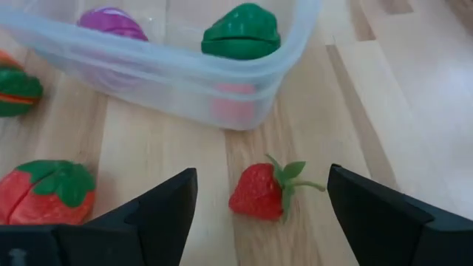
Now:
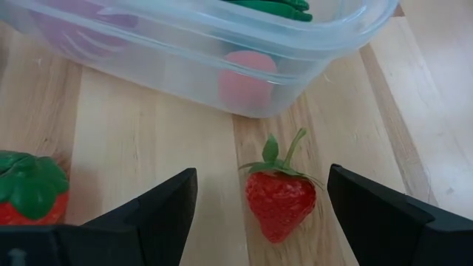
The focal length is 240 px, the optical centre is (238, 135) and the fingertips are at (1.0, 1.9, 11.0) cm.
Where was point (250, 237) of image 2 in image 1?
[236, 231]
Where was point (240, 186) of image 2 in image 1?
[229, 188]
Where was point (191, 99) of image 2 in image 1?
[191, 118]
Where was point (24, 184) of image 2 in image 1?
[64, 182]
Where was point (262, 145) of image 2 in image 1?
[248, 152]
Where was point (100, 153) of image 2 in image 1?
[120, 161]
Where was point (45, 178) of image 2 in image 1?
[79, 179]
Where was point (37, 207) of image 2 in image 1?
[74, 199]
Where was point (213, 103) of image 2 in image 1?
[207, 120]
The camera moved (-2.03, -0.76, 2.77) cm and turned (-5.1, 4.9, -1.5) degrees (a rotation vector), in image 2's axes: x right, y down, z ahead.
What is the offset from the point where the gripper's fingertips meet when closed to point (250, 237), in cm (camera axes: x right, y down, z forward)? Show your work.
Match in image 1: (236, 231)
Lens distortion: small
With the camera's turn undone = (236, 231) rotated by (5.1, -4.9, 1.5) degrees = (214, 207)
Parallax in x = 214 - 250 = -36 px
Pixels from centre = 214 - 238 = -24 px
Depth = (focal length * move right - pixels from centre * move ahead) / parallax = (240 * (-2.03) - (-24) * 2.77) / (-36) = (-487.2 - (-66.48)) / (-36) = -420.72 / (-36) = 11.7 cm
Right of the camera = (x - centre x) * depth / focal length = (250 - 238) * 11.7 / 240 = 0.6 cm
Down from the camera = (y - centre y) * depth / focal length = (237 - 135) * 11.7 / 240 = 5.0 cm
From the fingertips = (right, down, depth) - fingertips = (0.6, 5.0, 11.7) - (1.0, 1.9, 11.0) = (-0.4, 3.1, 0.7) cm
Is that point where the fingertips would close? no
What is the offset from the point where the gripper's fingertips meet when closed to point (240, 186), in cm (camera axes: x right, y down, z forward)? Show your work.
Match in image 1: (229, 188)
Lens distortion: small
With the camera's turn undone = (229, 188) rotated by (5.1, -4.9, 1.5) degrees = (208, 166)
Parallax in x = 208 - 240 = -32 px
Pixels from centre = 208 - 238 = -30 px
Depth = (focal length * move right - pixels from centre * move ahead) / parallax = (240 * (-2.03) - (-30) * 2.77) / (-32) = (-487.2 - (-83.1)) / (-32) = -404.1 / (-32) = 12.6 cm
Right of the camera = (x - centre x) * depth / focal length = (240 - 238) * 12.6 / 240 = 0.1 cm
Down from the camera = (y - centre y) * depth / focal length = (186 - 135) * 12.6 / 240 = 2.7 cm
From the fingertips = (right, down, depth) - fingertips = (0.1, 2.7, 12.6) - (1.0, 1.9, 11.0) = (-0.9, 0.8, 1.6) cm
Is that point where the fingertips would close? maybe
